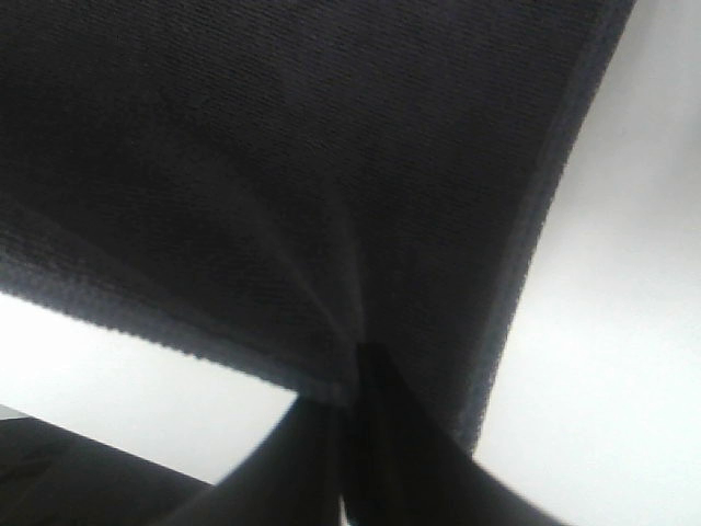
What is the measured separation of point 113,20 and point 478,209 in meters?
0.116

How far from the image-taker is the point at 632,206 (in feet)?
0.544

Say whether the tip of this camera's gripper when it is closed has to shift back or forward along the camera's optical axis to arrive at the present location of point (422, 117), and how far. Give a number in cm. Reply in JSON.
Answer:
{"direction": "forward", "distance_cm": 3.6}

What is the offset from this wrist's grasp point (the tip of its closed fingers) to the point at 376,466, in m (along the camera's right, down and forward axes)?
(0.003, 0.000, -0.043)

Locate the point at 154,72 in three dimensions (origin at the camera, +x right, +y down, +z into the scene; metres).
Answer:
(-0.057, -0.049, 0.159)

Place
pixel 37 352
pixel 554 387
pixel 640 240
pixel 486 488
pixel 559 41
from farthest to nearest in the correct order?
1. pixel 37 352
2. pixel 554 387
3. pixel 640 240
4. pixel 559 41
5. pixel 486 488

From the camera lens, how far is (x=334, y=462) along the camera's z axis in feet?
0.244

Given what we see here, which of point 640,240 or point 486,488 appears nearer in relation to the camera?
point 486,488

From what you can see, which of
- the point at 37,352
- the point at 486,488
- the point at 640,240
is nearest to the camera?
the point at 486,488

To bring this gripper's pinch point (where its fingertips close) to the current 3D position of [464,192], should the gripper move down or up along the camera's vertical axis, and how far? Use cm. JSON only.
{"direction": "up", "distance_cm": 4.6}

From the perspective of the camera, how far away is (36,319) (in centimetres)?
23.0

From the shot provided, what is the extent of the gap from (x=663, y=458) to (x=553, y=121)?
14.5cm

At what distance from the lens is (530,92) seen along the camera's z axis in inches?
5.92

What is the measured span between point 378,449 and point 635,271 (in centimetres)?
13.2

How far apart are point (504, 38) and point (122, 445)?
0.242 meters

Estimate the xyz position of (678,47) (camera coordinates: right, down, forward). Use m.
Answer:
(0.085, -0.051, 0.143)

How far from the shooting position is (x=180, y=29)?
154 mm

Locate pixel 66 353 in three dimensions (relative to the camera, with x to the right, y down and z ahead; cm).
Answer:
(-12.2, 4.7, 23.7)

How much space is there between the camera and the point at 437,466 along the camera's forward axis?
0.073 m

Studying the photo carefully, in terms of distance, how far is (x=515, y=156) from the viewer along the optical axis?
15.6 centimetres

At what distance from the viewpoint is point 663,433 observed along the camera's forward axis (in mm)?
206

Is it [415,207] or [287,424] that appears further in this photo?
[415,207]

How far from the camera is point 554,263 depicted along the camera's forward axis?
7.04 inches

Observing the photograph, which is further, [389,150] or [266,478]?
[389,150]

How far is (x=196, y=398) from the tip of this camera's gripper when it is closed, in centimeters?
14.0

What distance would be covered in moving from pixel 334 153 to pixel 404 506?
11.5cm

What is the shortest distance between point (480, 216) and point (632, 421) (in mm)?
109
